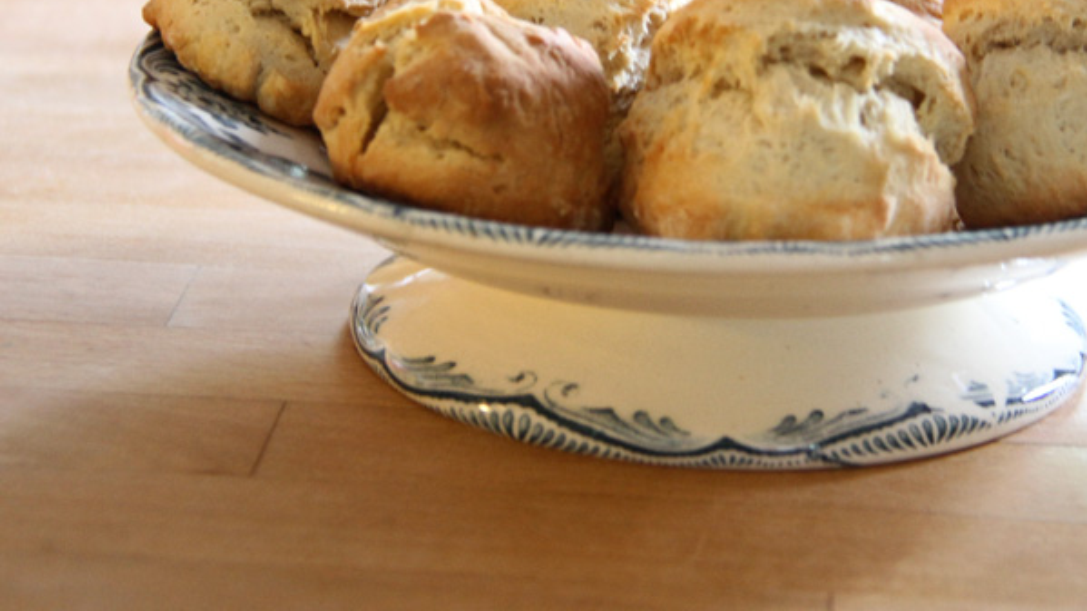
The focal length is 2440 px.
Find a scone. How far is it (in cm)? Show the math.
Location: (795, 115)
Edges: (621, 129), (969, 104)
Apparent span = √((969 − 621)² + (129 − 104)²) = 349 px
Physical span ≈ 6.2 cm
Distance = focal length × physical span / apparent span = 2440 × 6.2 / 349 = 43.3 cm
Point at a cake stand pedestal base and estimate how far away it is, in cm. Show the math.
Location: (723, 372)
Edges: (363, 356), (1077, 383)
Apparent span = √((1077 − 363)² + (383 − 356)²) = 715 px
Physical span ≈ 13.5 cm
Distance = focal length × physical span / apparent span = 2440 × 13.5 / 715 = 46.1 cm
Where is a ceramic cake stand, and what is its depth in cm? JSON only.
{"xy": [730, 300], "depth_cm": 42.0}
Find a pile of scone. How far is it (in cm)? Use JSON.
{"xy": [710, 40], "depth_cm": 43.8}
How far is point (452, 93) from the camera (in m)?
0.430
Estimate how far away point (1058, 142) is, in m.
0.448
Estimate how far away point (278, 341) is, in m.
0.489
